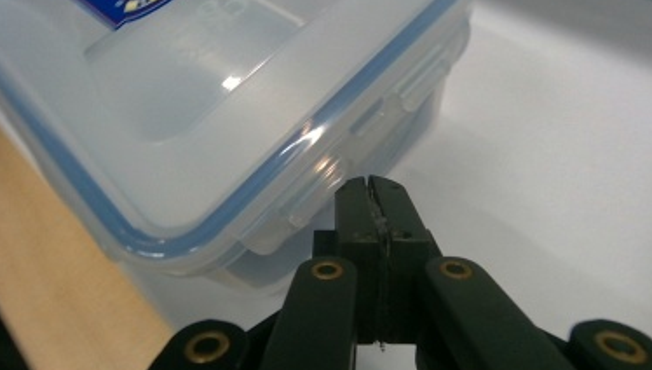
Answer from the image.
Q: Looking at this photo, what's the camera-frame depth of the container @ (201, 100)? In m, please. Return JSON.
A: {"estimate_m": 0.194}
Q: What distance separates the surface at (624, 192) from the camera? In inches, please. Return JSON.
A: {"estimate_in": 5.4}
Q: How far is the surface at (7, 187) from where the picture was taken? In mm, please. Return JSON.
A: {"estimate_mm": 194}
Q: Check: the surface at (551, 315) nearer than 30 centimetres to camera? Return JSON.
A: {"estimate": true}
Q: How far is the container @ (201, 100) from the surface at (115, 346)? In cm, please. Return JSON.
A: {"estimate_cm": 11.7}
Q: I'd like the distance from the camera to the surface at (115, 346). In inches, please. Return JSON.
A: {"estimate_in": 5.9}
